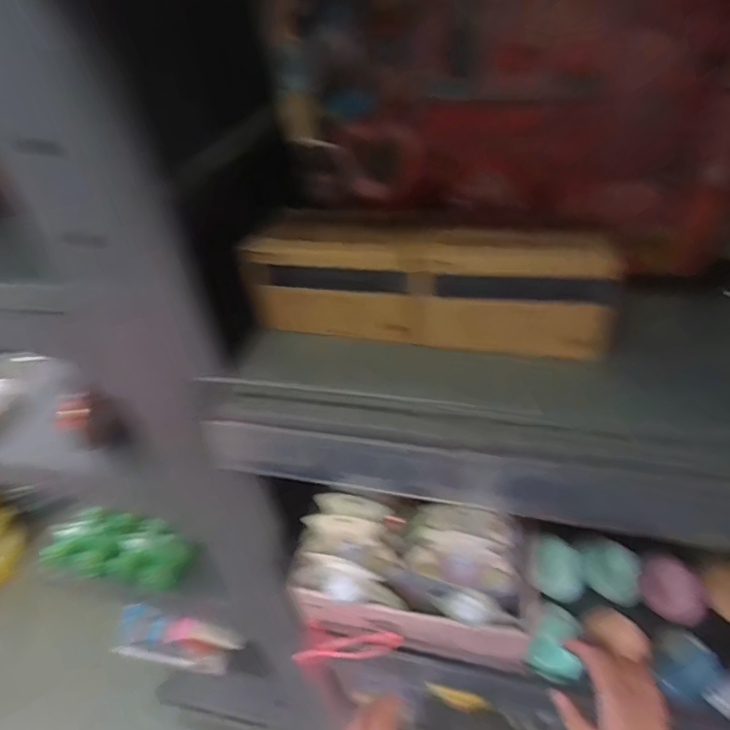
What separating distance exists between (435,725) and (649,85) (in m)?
0.946

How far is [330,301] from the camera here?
0.432 m

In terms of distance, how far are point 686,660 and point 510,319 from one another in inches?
17.22

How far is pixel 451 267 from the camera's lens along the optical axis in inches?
14.65

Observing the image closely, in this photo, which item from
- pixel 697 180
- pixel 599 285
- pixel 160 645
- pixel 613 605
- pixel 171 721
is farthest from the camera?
pixel 171 721

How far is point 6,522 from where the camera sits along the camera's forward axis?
5.382 ft

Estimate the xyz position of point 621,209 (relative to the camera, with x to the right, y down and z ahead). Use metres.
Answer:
(0.234, -0.142, 0.451)

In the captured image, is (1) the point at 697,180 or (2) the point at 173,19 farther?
(2) the point at 173,19

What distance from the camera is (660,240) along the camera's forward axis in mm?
447

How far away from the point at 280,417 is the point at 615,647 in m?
0.474

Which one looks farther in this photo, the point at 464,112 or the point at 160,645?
the point at 160,645

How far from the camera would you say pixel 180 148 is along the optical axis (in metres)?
0.574

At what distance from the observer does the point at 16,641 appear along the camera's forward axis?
1.571m

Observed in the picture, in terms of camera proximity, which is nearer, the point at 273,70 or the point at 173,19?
the point at 273,70

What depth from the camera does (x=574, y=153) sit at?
0.433 meters

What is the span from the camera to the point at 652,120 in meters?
0.403

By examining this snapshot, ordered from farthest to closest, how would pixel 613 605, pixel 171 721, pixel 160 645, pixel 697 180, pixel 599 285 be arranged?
pixel 171 721 > pixel 160 645 > pixel 613 605 > pixel 697 180 > pixel 599 285

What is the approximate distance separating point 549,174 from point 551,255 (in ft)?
0.421

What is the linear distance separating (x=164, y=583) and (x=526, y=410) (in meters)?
0.652

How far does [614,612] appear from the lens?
0.590 meters

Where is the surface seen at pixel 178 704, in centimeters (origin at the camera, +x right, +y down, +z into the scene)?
(-44.3, 80.5, 117.0)

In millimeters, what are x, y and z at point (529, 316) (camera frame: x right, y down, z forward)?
(129, -37, 385)

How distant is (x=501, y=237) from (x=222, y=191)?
36.6cm
